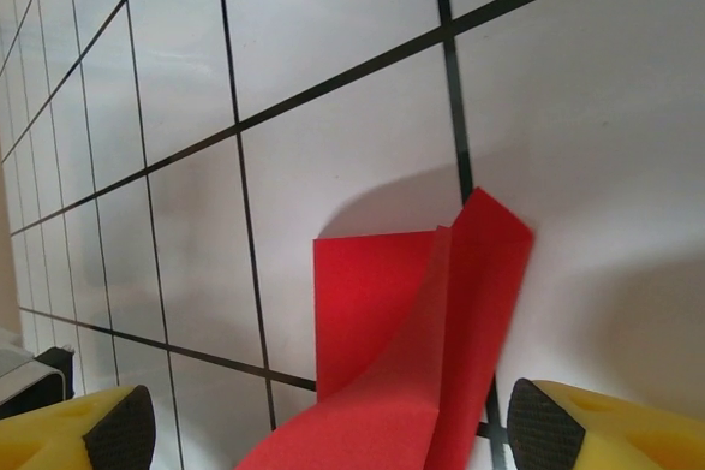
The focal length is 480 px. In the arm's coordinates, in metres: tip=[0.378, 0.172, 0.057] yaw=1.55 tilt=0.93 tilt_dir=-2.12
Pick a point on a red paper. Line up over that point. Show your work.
Red paper: pixel (375, 337)
Going straight down, the gripper lands at: (431, 370)
Offset right in the image ≈ -0.029 m
Offset up in the image ≈ 0.000 m
Image right, in the arm's axes = (cos(yaw), sin(yaw)) = (cos(1.55), sin(1.55)) = (0.021, 1.000)
Image up, in the arm's axes = (-sin(yaw), cos(yaw)) = (-1.000, 0.021)
Move = offset right × image right + offset up × image up = -0.029 × (0.021, 1.000) + 0.000 × (-1.000, 0.021) = (-0.001, -0.029) m
Goal = tip + move = (0.378, 0.172) + (-0.001, -0.029) = (0.377, 0.143) m
Length of the move = √((-0.001)² + (-0.029)²) = 0.029 m
Already lined up (within 0.02 m)? 0.029 ≥ 0.02, so no
